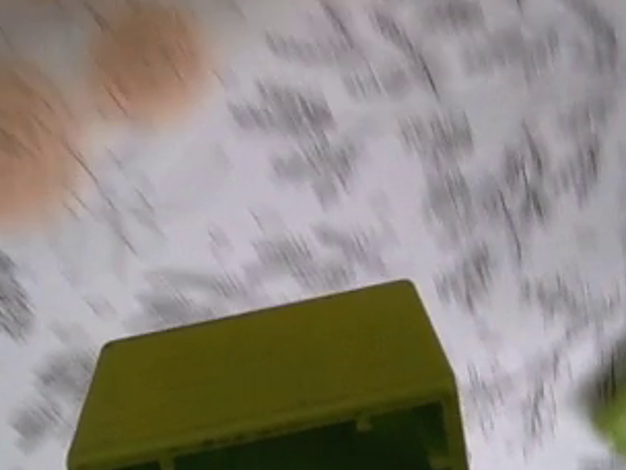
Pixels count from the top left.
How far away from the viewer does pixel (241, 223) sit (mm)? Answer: Approximately 205 millimeters.
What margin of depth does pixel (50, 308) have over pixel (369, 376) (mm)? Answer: Approximately 128 millimeters.
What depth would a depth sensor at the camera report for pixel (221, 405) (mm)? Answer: Approximately 72 millimeters.
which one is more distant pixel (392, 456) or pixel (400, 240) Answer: Pixel (400, 240).
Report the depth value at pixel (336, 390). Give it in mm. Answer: Approximately 72 millimeters.
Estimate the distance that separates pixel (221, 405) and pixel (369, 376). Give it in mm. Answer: Approximately 14 millimeters.
